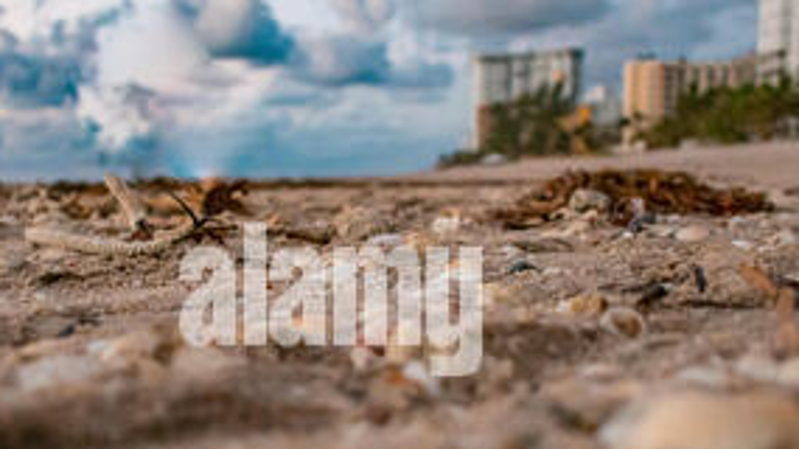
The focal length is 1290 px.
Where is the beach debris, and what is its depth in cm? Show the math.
Position in the image: (634, 197)
Endpoints: (500, 211), (766, 197)
Size in pixels = sqrt((766 - 500)^2 + (211 - 197)^2) = 266 px
Physical size ≈ 30.0 cm
Distance = focal length * physical size / size in pixels = 1290 * 30.0 / 266 = 145.5 cm
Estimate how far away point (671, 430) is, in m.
0.547
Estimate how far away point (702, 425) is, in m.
0.544
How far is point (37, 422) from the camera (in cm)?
60.0
